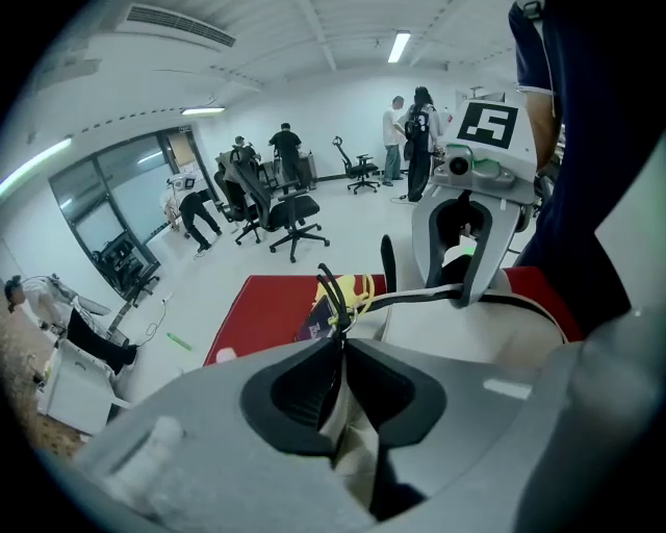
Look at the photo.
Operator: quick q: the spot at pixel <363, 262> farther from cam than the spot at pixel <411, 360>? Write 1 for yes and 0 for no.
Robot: 1
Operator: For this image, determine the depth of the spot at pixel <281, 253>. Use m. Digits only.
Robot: 1.7
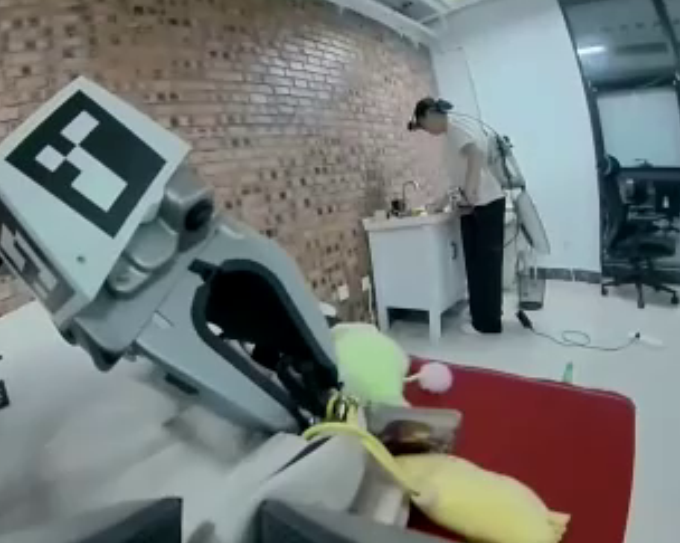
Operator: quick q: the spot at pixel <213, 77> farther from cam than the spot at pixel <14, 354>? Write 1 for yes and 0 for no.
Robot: 1
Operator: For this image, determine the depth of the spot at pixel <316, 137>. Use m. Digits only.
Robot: 2.1
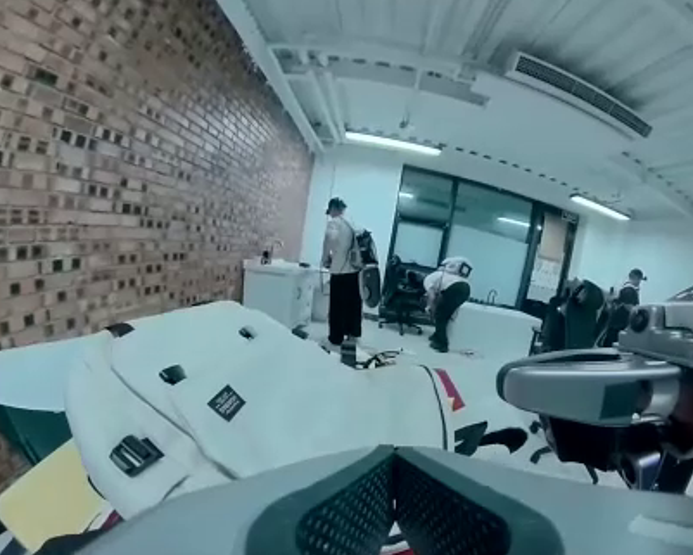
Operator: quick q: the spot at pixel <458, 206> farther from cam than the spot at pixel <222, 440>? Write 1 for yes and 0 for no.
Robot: 1
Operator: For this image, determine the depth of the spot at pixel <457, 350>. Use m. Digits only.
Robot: 3.1
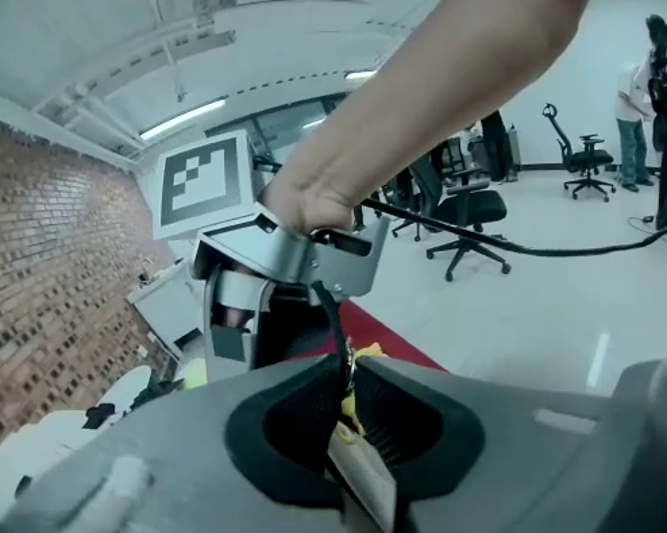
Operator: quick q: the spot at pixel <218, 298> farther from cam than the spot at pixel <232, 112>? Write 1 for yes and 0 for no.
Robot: 0
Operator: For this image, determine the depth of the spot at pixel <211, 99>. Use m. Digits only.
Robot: 2.4
